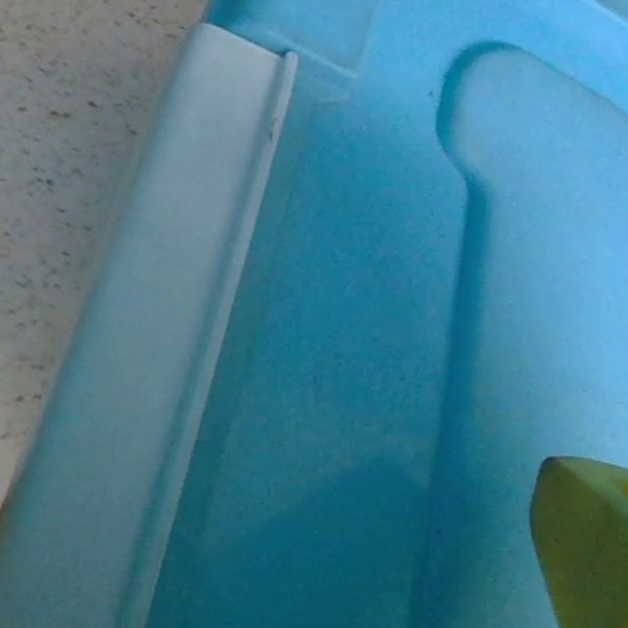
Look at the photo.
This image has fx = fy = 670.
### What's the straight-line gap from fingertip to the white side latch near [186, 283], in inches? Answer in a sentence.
Distance from the claw tips to the white side latch near [186, 283] is estimated at 1.2 in.

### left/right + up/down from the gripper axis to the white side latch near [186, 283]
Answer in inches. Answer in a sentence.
In the end effector's frame, pointing the fingers straight at the white side latch near [186, 283] calls for a shift of 0.4 in left and 1.1 in up.

